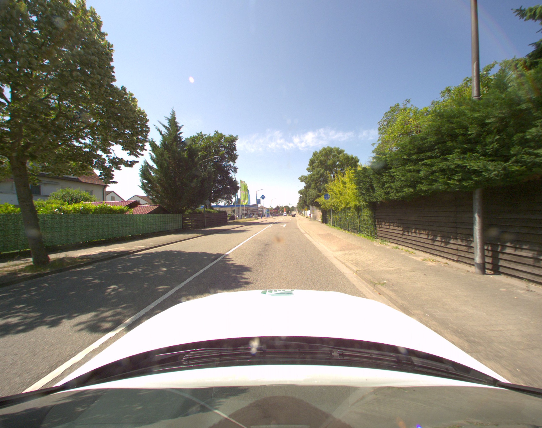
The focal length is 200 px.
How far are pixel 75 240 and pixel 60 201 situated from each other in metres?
17.6

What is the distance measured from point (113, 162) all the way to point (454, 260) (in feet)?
39.3

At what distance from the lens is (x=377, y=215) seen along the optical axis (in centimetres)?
994

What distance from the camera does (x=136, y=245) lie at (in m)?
11.2

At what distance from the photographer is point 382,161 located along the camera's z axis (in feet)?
22.8

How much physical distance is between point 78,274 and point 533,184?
10669 mm

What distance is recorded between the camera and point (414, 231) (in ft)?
23.2

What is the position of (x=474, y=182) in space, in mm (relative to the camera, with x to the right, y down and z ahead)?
(3938, -595, 3994)

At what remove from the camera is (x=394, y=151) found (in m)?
6.19

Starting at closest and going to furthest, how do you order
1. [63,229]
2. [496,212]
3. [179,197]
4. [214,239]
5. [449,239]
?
[496,212] < [449,239] < [63,229] < [214,239] < [179,197]

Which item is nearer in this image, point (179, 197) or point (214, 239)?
point (214, 239)

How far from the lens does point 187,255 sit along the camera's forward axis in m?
8.27

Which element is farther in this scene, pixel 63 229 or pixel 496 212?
pixel 63 229

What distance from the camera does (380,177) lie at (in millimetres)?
7647

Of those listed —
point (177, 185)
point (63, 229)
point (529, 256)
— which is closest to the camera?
point (529, 256)

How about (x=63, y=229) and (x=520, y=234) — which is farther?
(x=63, y=229)

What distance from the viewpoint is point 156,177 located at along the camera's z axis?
1734 centimetres

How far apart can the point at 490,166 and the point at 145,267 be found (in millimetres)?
8701

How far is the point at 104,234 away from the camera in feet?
38.1

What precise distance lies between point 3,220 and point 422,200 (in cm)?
1486

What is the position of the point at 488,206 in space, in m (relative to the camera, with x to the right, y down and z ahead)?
(4.63, -0.12, 4.39)

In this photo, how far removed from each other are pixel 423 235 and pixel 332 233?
740cm

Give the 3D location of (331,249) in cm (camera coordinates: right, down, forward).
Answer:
(243, 153, 860)
